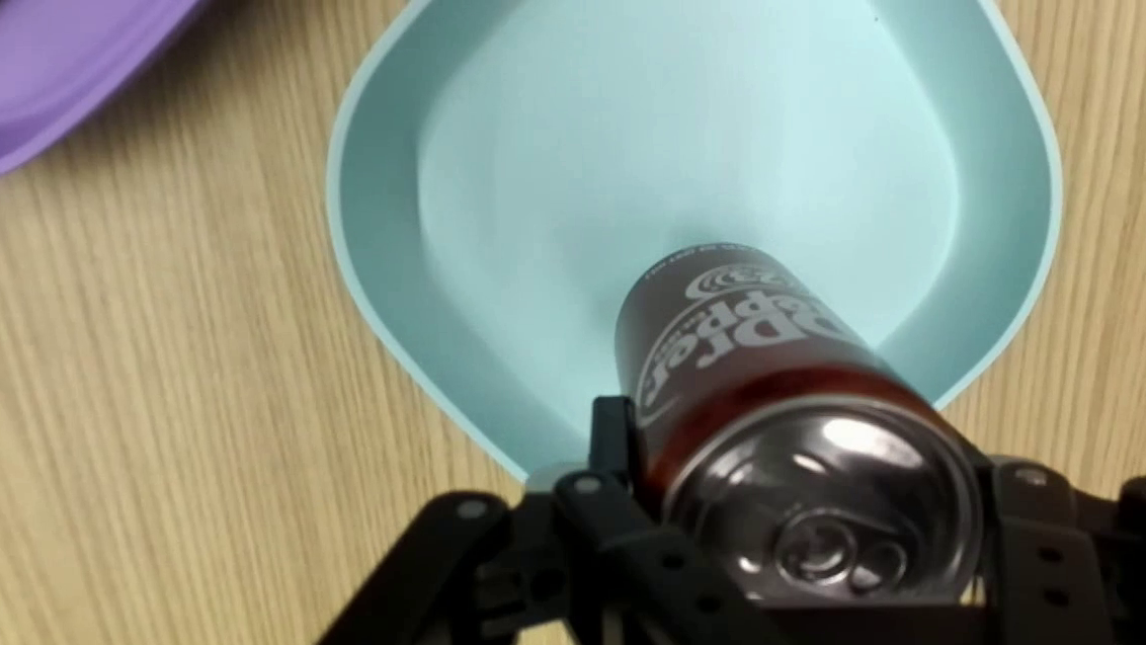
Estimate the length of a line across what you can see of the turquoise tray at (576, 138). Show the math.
Real size ≈ 20.5 cm
Opposite edges: (334, 239), (1055, 239)
Size in the image = 1055 - 334 = 721 px
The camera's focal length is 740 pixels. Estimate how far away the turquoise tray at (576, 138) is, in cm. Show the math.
Distance = focal length × real size / size in the image = 740 × 20.5 / 721 = 21.0 cm
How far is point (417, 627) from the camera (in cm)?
8.9
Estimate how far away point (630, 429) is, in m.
0.154
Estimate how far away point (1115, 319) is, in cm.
26.2
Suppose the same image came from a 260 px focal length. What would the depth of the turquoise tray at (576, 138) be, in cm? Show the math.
Distance = focal length × real size / size in the image = 260 × 20.5 / 721 = 7.4 cm
